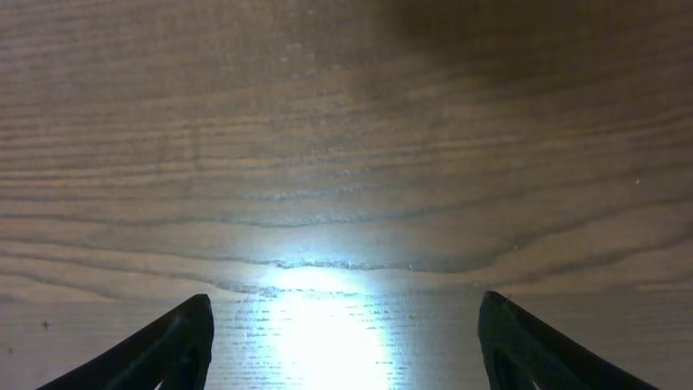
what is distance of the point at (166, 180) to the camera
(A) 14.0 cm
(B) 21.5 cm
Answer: B
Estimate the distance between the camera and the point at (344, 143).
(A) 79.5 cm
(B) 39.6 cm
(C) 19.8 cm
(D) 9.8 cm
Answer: C
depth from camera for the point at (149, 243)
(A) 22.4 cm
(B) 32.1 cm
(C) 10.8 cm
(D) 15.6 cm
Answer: A
